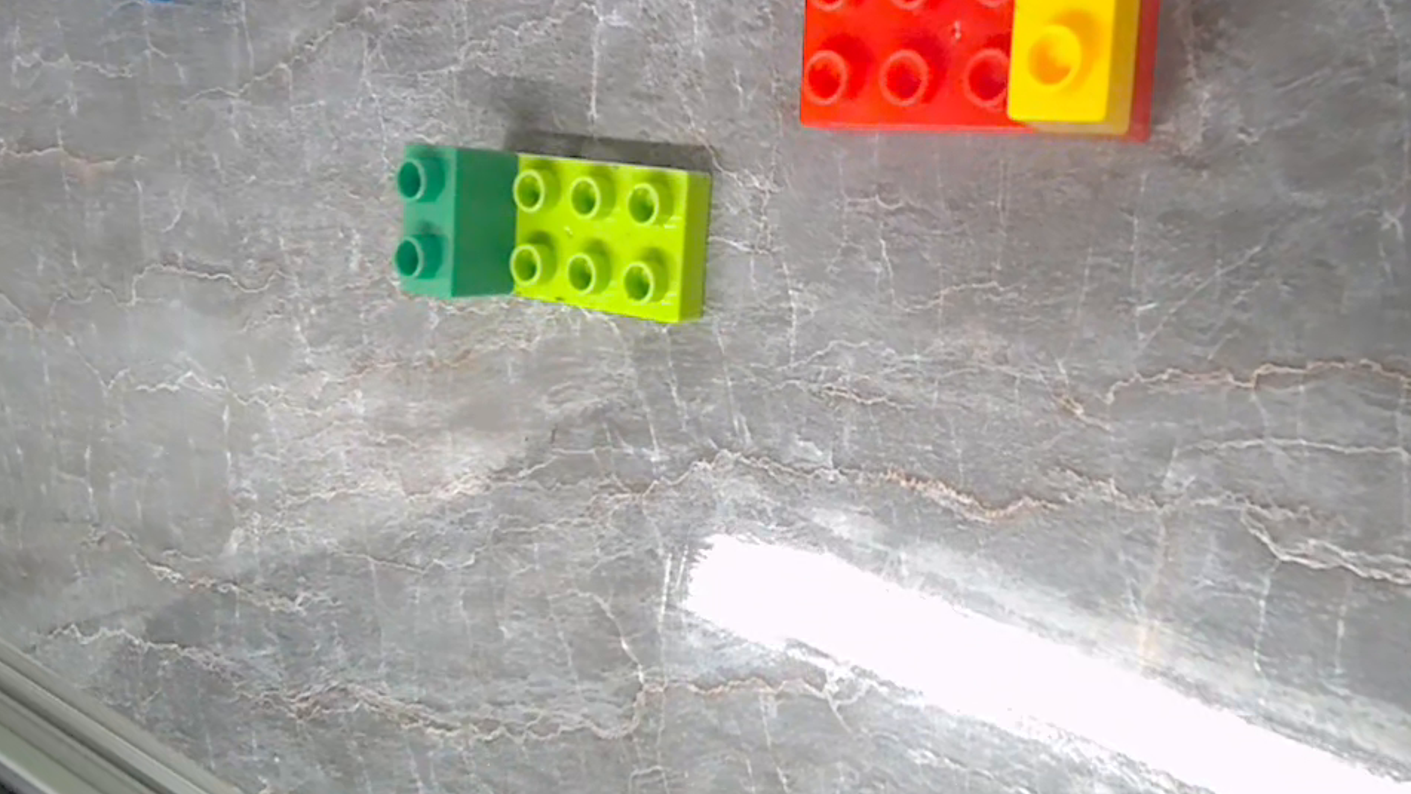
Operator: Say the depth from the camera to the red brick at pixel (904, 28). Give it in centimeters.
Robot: 18 centimeters.
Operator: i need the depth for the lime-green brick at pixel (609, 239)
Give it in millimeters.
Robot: 227 millimeters.
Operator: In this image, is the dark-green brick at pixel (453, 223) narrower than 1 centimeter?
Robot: Nope.
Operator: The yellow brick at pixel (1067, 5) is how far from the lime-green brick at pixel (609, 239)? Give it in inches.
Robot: 5 inches.
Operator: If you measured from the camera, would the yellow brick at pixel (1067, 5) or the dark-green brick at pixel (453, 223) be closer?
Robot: The yellow brick.
